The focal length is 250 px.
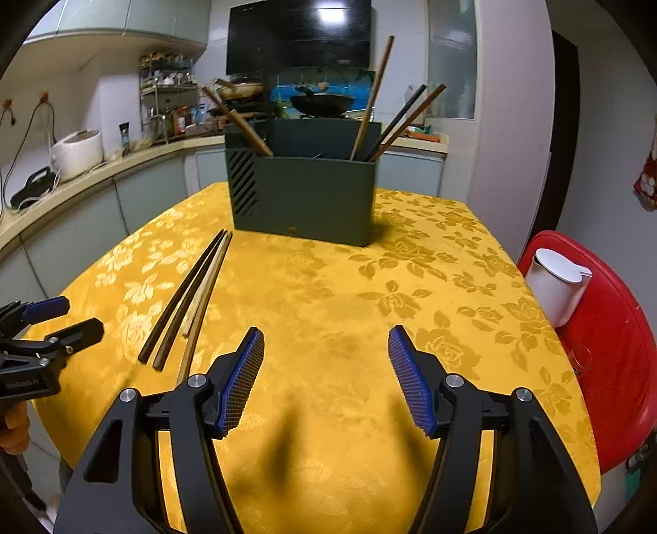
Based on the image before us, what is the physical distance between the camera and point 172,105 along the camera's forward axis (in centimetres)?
108.6

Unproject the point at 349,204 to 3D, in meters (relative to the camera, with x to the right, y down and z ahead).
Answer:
(0.029, -0.080, 0.306)

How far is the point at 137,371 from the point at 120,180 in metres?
0.879

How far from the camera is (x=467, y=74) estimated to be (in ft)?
1.903

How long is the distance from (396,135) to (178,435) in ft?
0.983

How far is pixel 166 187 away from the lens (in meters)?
0.940

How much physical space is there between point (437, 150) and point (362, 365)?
0.970m

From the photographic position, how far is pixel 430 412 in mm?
64

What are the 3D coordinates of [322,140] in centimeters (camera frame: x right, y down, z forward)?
(-0.5, -17.3, 30.8)

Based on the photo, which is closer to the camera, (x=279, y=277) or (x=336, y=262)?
(x=279, y=277)

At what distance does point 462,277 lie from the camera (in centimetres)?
28.2

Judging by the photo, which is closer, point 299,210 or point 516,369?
point 516,369

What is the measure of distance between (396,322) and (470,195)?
68.6 cm

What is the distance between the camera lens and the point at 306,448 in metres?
0.127

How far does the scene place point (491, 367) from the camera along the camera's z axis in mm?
171

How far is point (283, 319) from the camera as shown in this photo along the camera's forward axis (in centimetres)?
22.2

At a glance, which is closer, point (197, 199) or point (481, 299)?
point (481, 299)

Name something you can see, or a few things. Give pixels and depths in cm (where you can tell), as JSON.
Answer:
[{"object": "chopsticks", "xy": [185, 300], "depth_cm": 22.8}, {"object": "holder", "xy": [304, 193], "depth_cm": 31.3}, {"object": "white lidded jug", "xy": [559, 284]}, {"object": "red stool", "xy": [608, 349]}]
